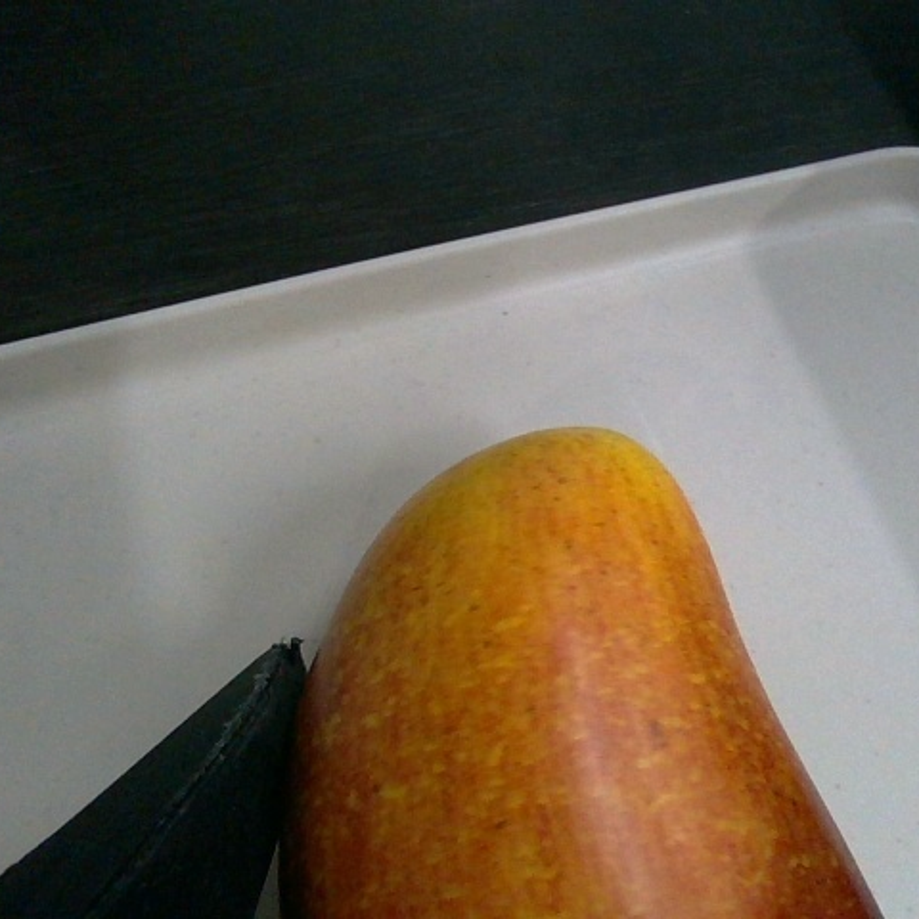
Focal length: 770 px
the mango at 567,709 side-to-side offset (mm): 7 to the left
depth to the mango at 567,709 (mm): 74
